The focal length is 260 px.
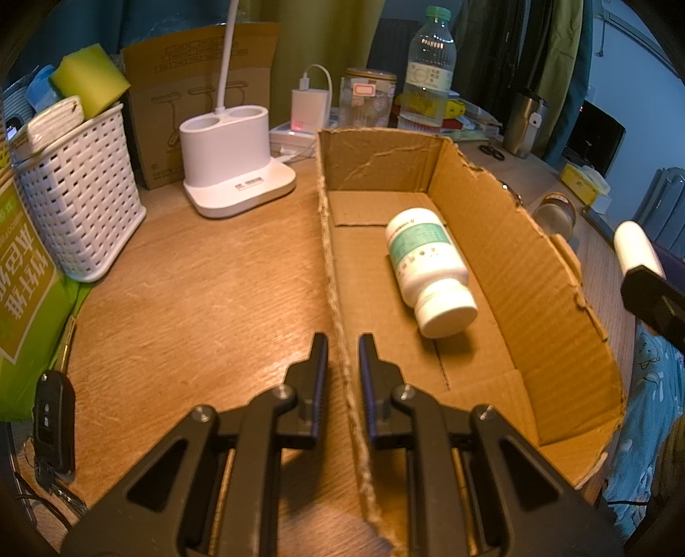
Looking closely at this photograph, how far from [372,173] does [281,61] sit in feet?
0.842

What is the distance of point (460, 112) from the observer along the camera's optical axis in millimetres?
416

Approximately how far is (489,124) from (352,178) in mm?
507

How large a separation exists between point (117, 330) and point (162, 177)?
189mm

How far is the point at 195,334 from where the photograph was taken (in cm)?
13.5

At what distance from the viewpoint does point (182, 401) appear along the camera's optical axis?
0.355ft

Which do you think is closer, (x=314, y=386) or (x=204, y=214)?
(x=314, y=386)

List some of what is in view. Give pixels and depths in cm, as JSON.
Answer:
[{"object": "pill bottle", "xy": [428, 270], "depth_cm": 13.4}, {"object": "cardboard box", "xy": [514, 266], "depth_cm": 14.4}]

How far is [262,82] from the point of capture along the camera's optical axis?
8.63 inches

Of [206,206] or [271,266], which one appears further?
[206,206]

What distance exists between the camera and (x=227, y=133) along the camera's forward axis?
0.636ft

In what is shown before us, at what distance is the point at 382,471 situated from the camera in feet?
0.319

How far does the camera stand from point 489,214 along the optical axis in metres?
0.166

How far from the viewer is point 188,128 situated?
18.5 cm

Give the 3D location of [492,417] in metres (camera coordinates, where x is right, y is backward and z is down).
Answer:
(0.046, -0.062, 0.042)

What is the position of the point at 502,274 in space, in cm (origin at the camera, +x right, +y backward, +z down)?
(11.1, -15.5, -0.2)

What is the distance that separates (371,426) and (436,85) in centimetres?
36.0

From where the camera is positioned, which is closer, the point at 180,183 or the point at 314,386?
the point at 314,386
